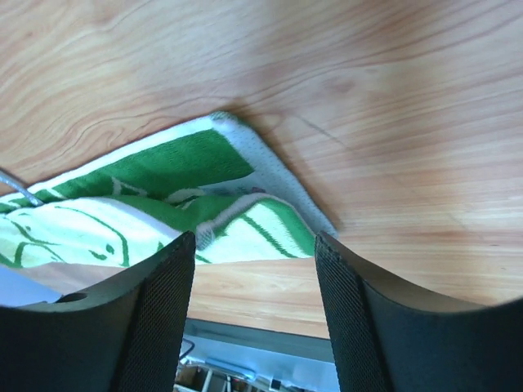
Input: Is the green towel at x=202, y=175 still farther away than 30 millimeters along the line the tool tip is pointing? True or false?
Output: True
